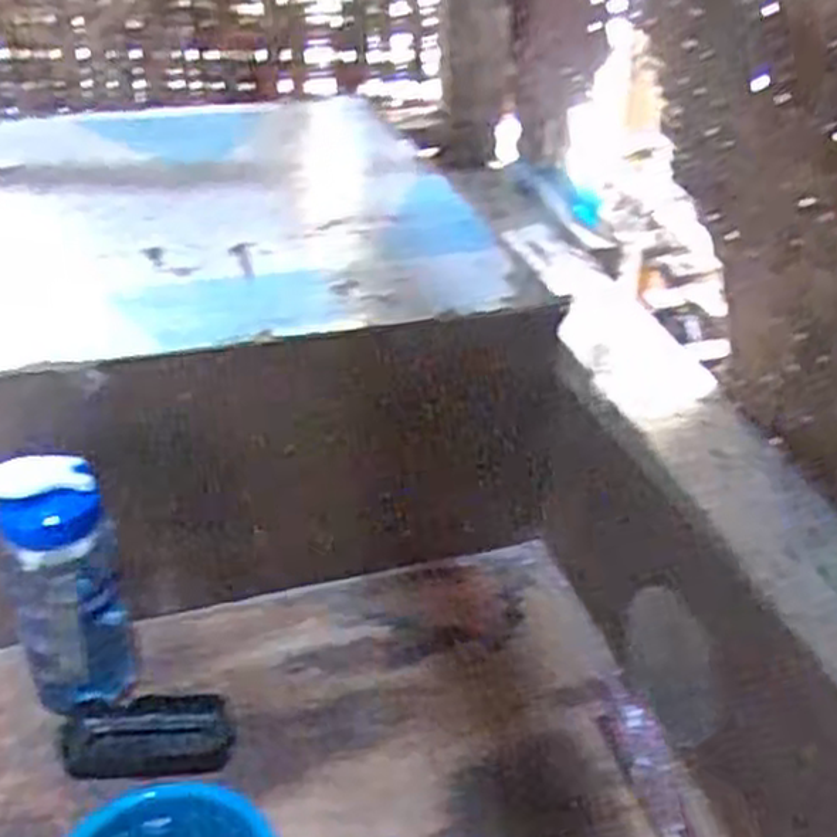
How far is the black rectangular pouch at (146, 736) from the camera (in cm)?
74.7
